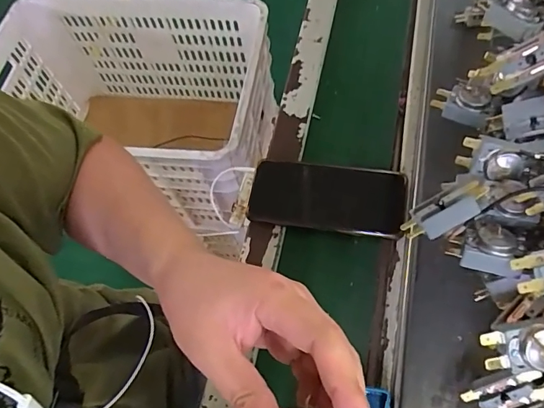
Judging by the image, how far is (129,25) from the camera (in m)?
0.872

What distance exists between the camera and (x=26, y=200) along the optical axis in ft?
1.029

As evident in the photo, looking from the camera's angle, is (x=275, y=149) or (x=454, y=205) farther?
(x=275, y=149)

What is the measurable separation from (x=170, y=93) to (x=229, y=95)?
0.144 metres

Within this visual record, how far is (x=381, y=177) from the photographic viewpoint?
464 mm

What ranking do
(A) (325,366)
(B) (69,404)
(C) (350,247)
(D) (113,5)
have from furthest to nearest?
(D) (113,5) → (C) (350,247) → (B) (69,404) → (A) (325,366)

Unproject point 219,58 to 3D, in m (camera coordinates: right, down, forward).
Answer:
(-0.108, -0.302, 0.915)

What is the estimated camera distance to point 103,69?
0.997 metres

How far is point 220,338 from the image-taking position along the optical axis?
0.719 ft

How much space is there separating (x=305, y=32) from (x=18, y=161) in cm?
40.2

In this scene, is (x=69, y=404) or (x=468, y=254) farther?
(x=69, y=404)

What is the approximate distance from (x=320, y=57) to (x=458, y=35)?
163 mm

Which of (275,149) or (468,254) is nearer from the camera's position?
(468,254)

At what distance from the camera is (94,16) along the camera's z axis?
0.865 m

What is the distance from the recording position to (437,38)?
1.748 feet

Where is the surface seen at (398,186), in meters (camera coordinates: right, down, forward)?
(0.131, -0.018, 0.456)

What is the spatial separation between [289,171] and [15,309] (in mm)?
287

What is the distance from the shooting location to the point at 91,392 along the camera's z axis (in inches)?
14.39

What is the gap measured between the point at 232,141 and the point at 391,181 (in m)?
0.290

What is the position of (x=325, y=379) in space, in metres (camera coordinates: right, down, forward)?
(0.023, 0.075, 0.188)

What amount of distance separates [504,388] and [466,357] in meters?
0.049

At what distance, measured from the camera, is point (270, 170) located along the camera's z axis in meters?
0.479

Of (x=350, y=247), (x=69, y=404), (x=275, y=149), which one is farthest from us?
(x=275, y=149)
